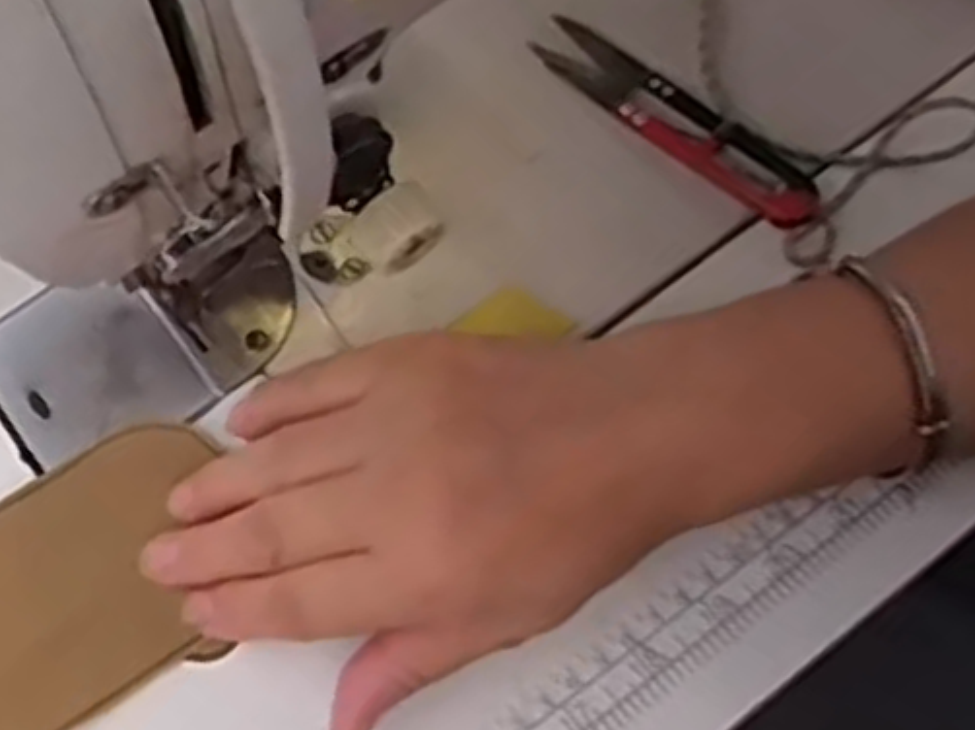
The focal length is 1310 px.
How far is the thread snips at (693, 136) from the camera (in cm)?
43.6
